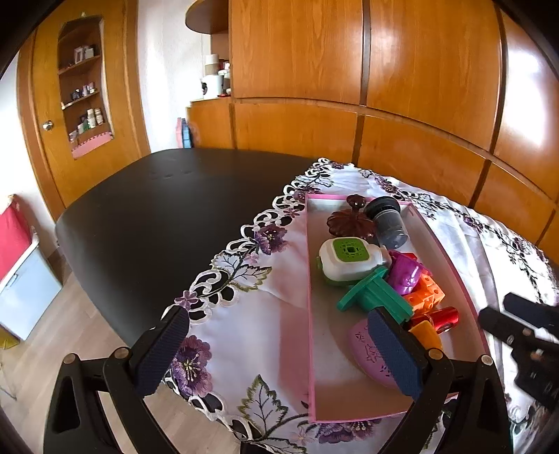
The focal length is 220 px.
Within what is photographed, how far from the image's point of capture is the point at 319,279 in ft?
0.748

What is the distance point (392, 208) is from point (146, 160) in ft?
2.554

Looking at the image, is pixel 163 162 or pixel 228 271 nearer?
pixel 228 271

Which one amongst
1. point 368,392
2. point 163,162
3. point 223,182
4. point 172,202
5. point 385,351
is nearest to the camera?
point 385,351

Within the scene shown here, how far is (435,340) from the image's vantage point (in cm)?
11.9

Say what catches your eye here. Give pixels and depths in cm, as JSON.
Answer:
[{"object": "white cloth", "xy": [245, 314], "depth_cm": 20.0}, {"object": "dark table", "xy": [157, 210], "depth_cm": 36.2}, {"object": "pink-rimmed tray", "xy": [309, 314], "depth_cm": 18.1}]

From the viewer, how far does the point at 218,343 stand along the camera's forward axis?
177mm

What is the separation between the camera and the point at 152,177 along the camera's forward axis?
0.492m

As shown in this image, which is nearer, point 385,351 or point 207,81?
point 385,351

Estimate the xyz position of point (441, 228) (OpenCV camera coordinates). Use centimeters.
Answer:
(29.8, -2.8, 30.8)

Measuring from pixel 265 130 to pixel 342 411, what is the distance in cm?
64.7

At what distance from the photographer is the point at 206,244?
0.284 meters

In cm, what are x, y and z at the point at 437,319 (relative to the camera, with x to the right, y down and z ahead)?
(15.2, 7.1, 15.4)

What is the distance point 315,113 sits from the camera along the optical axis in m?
0.482

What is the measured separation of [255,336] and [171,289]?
0.375 ft

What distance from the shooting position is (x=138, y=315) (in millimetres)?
193

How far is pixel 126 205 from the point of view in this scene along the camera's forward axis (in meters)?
0.384

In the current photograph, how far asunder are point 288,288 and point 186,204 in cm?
26.4
